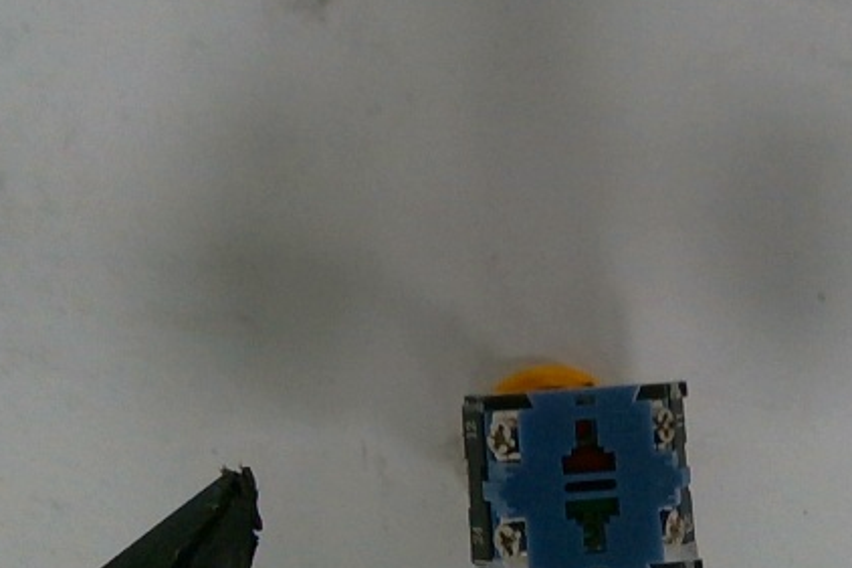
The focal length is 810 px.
**Question:** Operator question: how far should I jog the arm left/right and up/down to center on the blue block located at (582, 486) in centimetres?
**Answer:** 0.3 cm right / 1.7 cm down

**Question:** How far ahead of the fingertips is the blue block located at (582, 486), measured along the gripper's pointing direction in centimetres?
**Answer:** 1.7 cm

